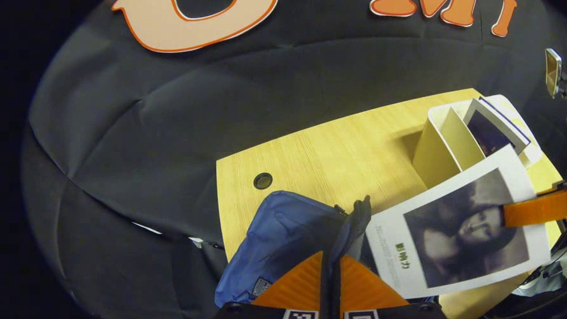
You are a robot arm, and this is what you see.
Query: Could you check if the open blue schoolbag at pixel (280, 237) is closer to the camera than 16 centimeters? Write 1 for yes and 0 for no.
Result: 0
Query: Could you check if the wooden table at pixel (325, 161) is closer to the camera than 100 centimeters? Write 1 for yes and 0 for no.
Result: 1
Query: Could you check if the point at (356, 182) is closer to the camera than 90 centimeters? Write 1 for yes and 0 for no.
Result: 1
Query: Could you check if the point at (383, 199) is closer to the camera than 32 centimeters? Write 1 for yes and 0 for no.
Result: 0
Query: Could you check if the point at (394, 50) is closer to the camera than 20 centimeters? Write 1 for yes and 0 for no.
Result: 0
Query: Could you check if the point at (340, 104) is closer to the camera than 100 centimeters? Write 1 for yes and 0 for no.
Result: 1
